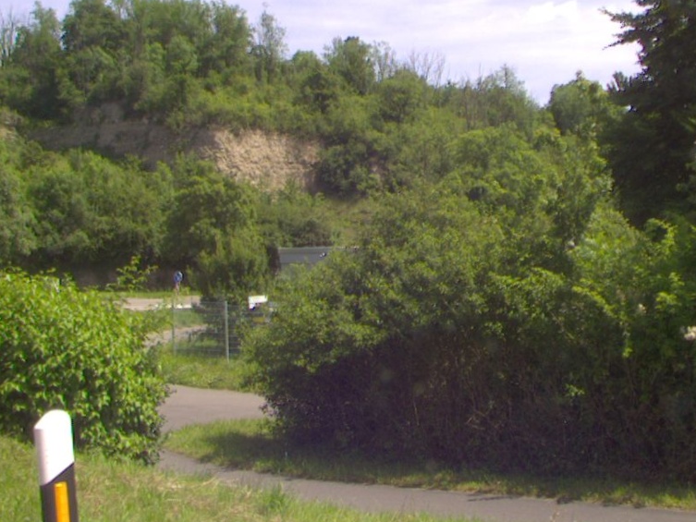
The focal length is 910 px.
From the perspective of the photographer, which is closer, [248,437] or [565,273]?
[565,273]

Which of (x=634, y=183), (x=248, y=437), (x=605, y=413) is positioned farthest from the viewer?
(x=634, y=183)

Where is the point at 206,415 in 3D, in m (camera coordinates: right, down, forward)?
(-3.63, 3.83, 23.34)

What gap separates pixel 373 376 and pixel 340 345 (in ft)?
2.66

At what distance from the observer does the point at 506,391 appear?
13.3 metres

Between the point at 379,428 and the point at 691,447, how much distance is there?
17.7ft

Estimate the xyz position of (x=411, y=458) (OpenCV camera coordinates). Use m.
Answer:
(1.00, 2.96, 13.97)

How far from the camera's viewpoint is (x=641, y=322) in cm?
1161

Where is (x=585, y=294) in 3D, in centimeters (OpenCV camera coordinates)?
(302, 42, 1146)

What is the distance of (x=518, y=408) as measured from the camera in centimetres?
1347

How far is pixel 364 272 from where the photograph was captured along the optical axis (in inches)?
678

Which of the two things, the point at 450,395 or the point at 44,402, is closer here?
the point at 44,402

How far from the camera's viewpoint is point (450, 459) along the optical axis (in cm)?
1370

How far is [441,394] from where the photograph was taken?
14.9 metres

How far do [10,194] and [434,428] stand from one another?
162 ft

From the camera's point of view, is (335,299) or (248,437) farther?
(248,437)

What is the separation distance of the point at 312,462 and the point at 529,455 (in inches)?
148

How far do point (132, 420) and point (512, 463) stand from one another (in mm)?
5599

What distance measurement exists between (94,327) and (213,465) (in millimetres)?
7045

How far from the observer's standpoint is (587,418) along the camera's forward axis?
40.4 ft

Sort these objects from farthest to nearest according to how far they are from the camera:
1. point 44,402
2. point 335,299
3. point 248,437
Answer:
point 248,437 → point 335,299 → point 44,402

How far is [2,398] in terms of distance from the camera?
8.71 metres

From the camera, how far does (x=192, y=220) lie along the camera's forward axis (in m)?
67.9
